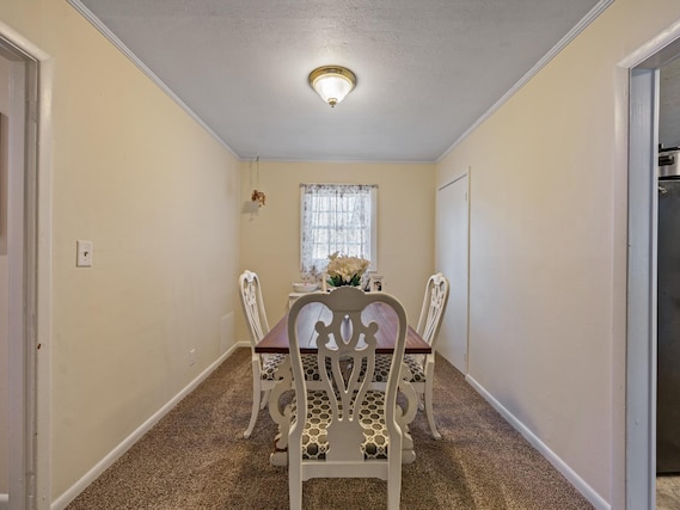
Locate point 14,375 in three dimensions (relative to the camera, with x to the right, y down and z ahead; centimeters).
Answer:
(-128, 48, 133)

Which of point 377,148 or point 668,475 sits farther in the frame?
point 377,148

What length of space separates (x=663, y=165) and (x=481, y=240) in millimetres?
1234

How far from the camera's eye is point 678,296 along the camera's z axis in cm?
161

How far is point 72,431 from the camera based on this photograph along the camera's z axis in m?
1.54

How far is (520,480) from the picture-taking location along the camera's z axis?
5.43 ft

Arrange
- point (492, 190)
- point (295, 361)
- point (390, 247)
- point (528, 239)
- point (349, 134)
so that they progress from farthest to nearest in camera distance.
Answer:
point (390, 247) → point (349, 134) → point (492, 190) → point (528, 239) → point (295, 361)

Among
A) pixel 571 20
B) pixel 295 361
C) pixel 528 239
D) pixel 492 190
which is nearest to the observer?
pixel 295 361

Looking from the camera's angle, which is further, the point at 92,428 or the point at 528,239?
the point at 528,239

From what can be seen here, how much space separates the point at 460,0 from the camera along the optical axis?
1484 millimetres

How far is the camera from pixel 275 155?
3897 mm

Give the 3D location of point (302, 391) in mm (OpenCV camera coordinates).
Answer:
(-135, 499, 1220)

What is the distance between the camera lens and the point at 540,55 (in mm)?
1864

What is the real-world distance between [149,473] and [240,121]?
8.45ft

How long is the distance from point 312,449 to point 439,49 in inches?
81.5

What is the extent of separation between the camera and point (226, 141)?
136 inches

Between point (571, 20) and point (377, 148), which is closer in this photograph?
point (571, 20)

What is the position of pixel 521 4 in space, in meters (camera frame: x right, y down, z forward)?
(0.83, -1.14, 1.50)

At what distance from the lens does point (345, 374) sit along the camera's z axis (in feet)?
6.41

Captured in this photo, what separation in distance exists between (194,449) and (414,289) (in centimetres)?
282

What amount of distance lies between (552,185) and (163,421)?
284 centimetres

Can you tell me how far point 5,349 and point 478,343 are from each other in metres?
2.93

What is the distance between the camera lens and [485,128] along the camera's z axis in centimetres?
269
